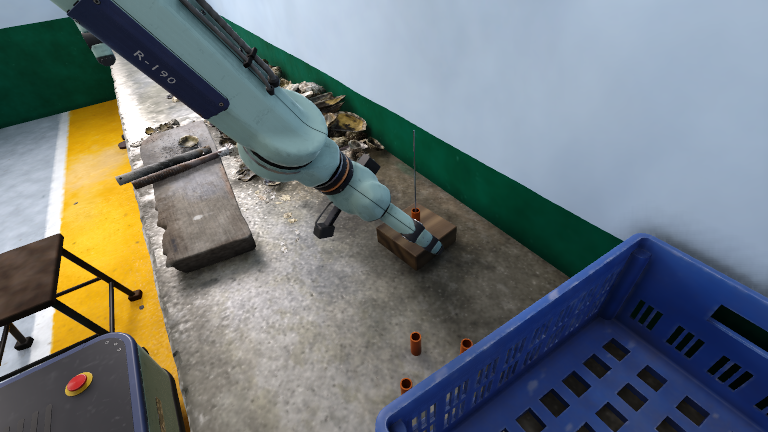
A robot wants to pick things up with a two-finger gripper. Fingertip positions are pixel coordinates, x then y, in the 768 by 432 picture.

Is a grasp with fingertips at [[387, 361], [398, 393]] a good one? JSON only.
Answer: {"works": false, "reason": "misses"}

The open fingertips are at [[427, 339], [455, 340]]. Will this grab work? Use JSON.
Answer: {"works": false, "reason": "misses"}

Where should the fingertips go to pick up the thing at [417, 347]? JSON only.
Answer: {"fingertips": [[402, 349], [430, 352]]}

